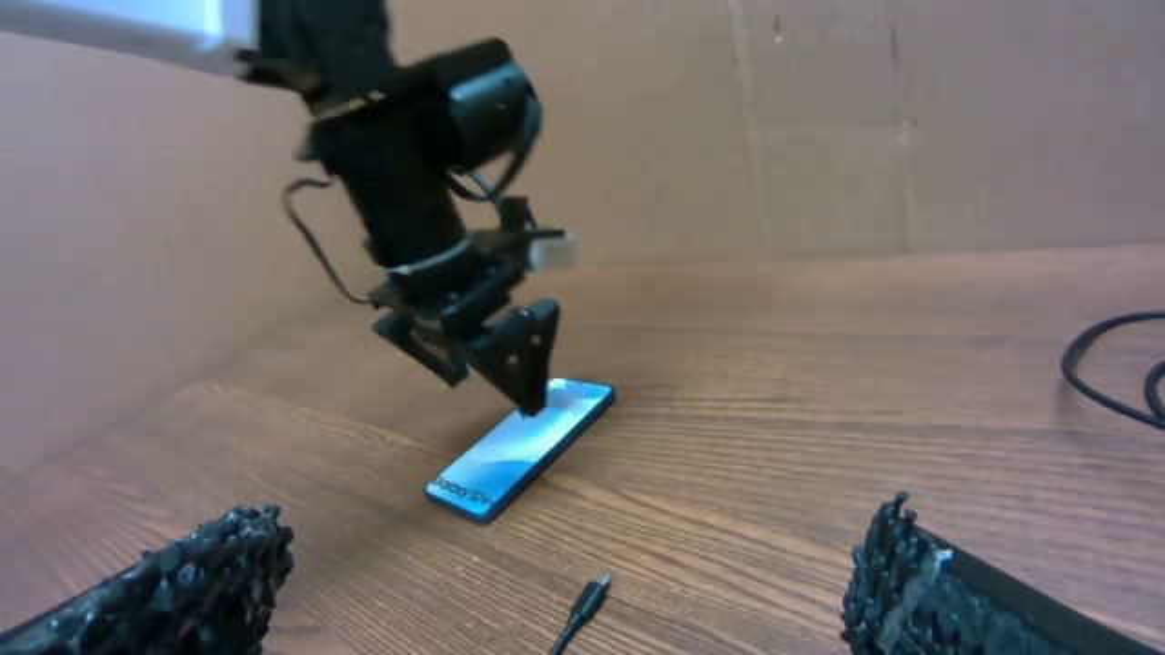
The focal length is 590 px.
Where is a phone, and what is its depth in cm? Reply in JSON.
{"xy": [492, 473], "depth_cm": 43.1}
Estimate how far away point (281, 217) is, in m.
1.008
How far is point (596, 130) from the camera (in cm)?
72.3
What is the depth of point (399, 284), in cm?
36.4
